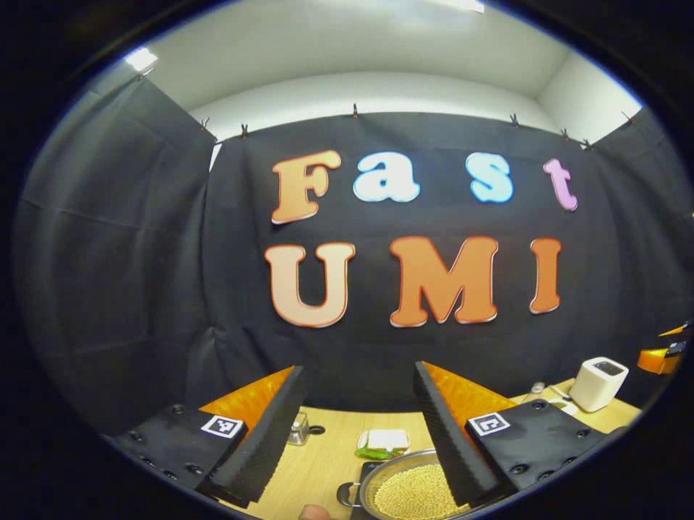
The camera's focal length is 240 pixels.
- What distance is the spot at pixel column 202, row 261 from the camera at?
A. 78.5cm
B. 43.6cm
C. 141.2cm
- A
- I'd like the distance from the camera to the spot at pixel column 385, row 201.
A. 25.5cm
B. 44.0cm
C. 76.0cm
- C
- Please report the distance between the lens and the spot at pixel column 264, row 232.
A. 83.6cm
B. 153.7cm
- A
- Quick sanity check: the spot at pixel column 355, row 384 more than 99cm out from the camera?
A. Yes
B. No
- B
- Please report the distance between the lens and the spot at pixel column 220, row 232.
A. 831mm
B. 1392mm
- A
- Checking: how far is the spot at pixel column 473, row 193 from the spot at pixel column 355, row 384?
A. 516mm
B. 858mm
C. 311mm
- B
